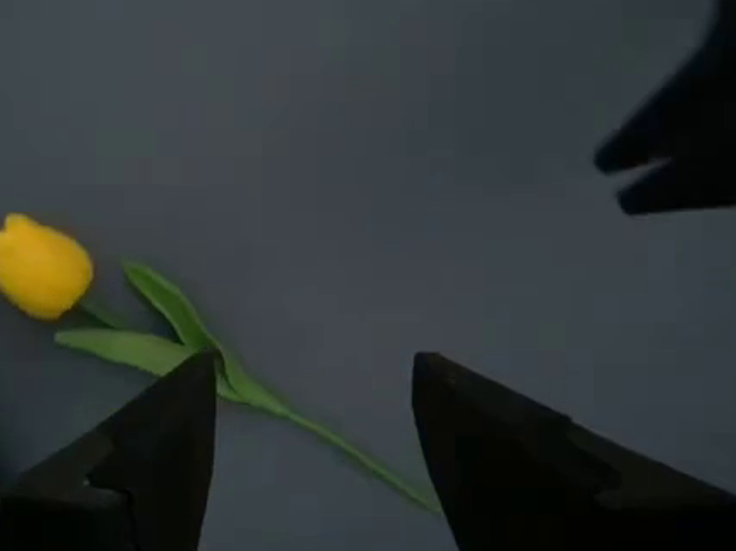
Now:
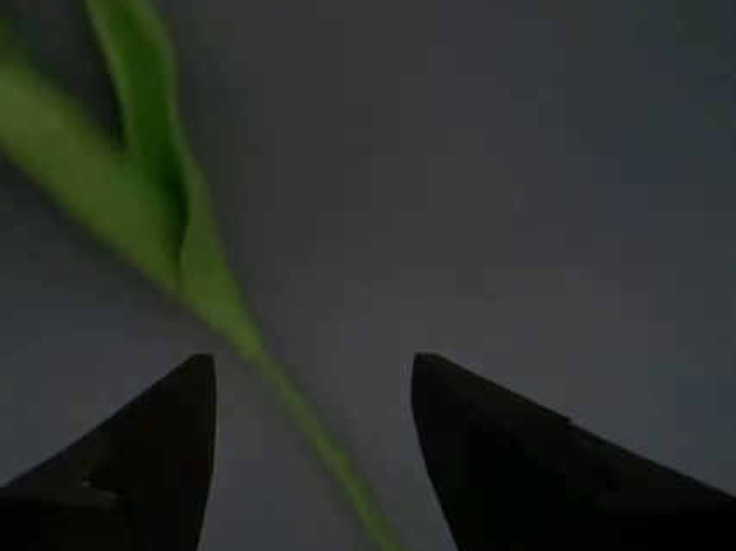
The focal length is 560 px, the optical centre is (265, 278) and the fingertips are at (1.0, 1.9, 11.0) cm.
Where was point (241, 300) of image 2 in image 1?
[265, 389]
